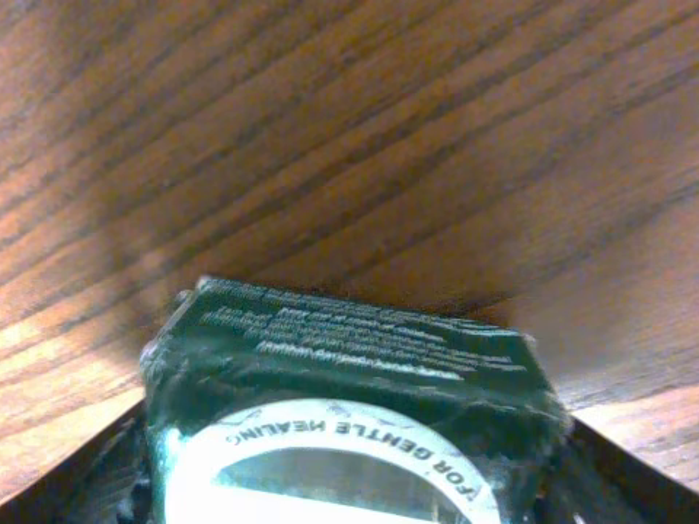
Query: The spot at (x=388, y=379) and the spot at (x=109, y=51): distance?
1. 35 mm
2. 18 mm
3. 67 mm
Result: 3
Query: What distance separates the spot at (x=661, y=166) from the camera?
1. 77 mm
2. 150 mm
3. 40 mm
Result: 1
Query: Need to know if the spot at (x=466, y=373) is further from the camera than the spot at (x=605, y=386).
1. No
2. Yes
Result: 1
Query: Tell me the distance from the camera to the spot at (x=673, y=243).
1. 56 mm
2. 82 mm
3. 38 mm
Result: 2
